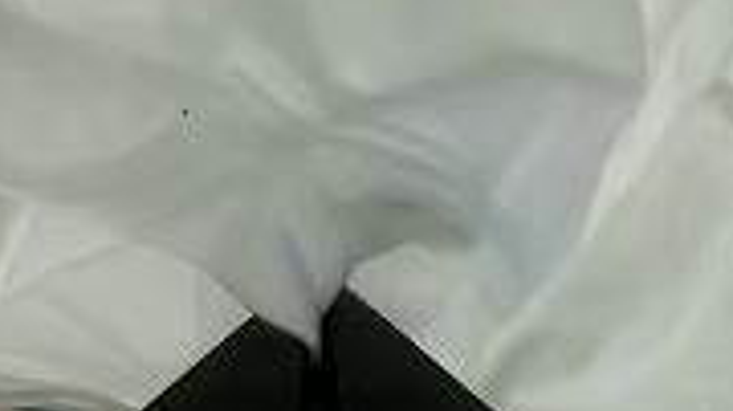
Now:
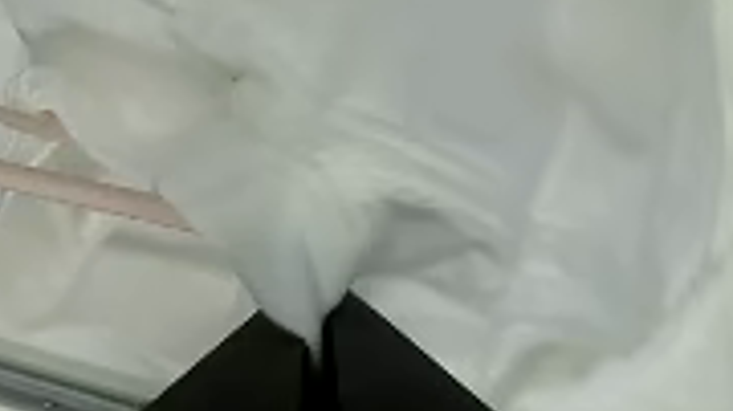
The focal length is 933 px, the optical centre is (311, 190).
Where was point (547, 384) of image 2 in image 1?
[542, 379]
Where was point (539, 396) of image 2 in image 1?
[535, 392]
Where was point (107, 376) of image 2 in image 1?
[78, 397]
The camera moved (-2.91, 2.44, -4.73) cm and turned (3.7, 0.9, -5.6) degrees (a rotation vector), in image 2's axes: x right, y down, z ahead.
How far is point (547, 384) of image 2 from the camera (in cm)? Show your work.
Same point in image 1: (542, 379)
Lens distortion: small
With the camera's turn undone = (542, 379) rotated by (-3.7, -0.9, 5.6) degrees = (507, 463)
Parallax in y = 463 - 384 = 79 px
Pixels from centre = 463 - 190 = 273 px
Depth = (focal length * move down - pixels from centre * move ahead) / parallax = (933 * 2.44 - 273 * (-4.73)) / 79 = (2276.52 - (-1291.29)) / 79 = 3567.81 / 79 = 45.2 cm
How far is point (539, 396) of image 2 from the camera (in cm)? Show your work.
Same point in image 1: (535, 392)
Lens distortion: small
With the camera's turn undone = (535, 392) rotated by (-3.7, -0.9, 5.6) degrees = (499, 476)
Parallax in y = 476 - 396 = 80 px
Pixels from centre = 476 - 190 = 286 px
Depth = (focal length * move down - pixels from centre * move ahead) / parallax = (933 * 2.44 - 286 * (-4.73)) / 80 = (2276.52 - (-1352.78)) / 80 = 3629.3 / 80 = 45.4 cm
